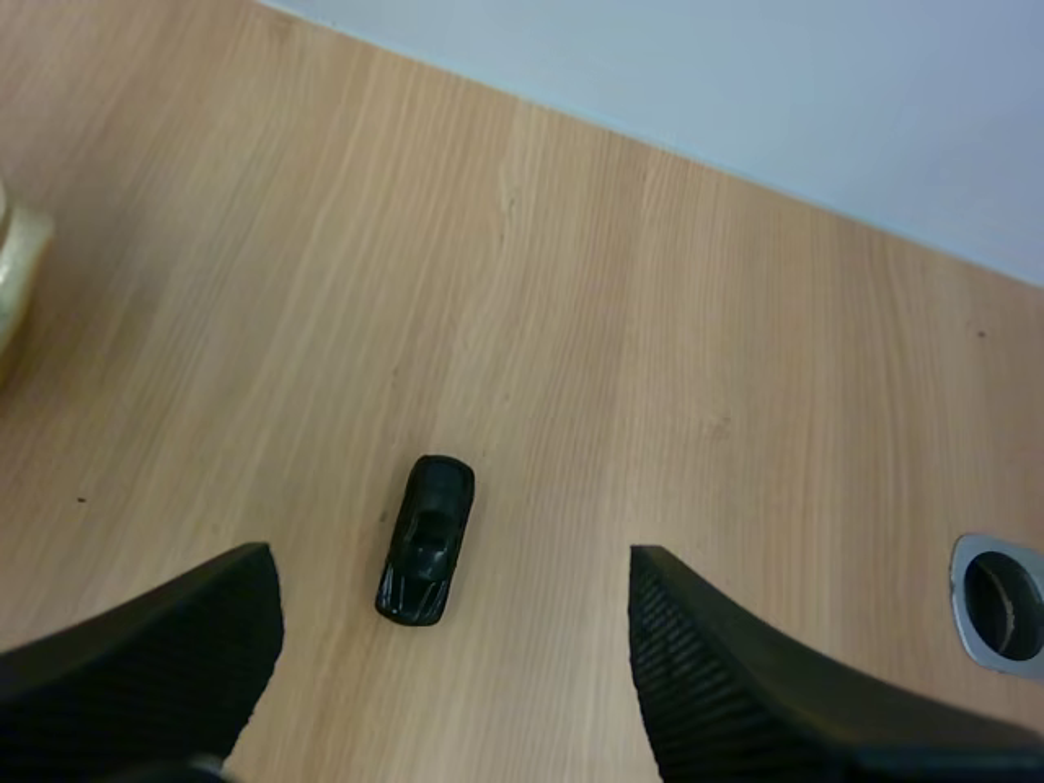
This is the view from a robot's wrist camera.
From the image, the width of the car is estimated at 1.0 in.
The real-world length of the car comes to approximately 2.7 in.
